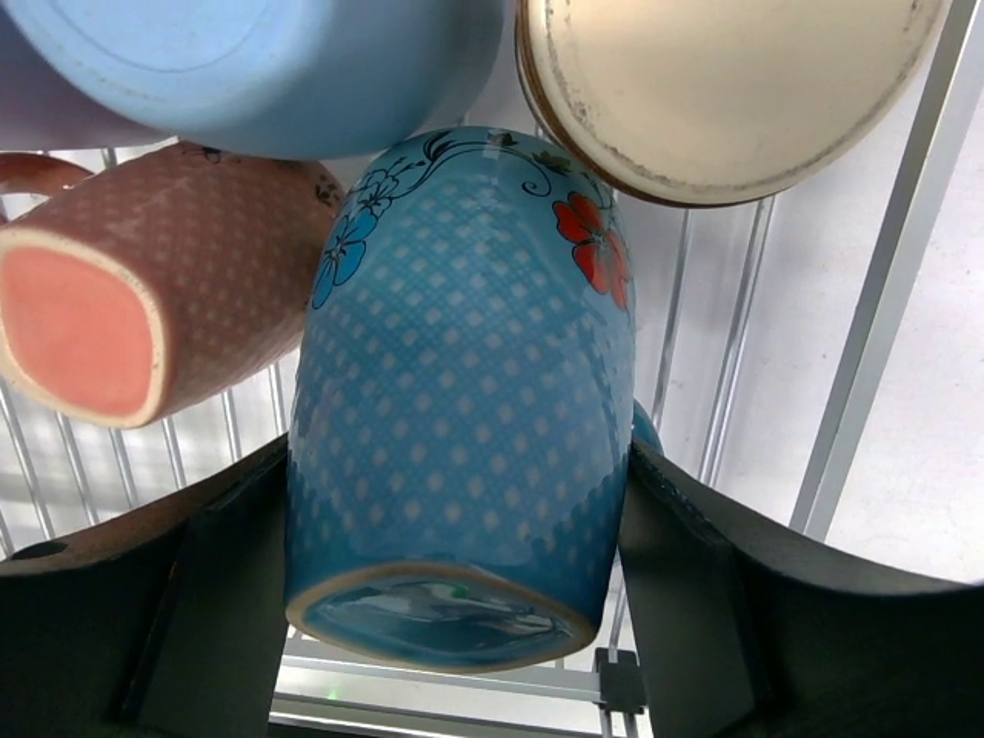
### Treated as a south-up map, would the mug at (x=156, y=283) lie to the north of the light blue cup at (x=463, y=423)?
no

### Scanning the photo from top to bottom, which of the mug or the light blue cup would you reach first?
the mug

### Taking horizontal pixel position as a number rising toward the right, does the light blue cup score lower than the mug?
no

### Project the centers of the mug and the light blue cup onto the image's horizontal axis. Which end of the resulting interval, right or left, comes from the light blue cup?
right

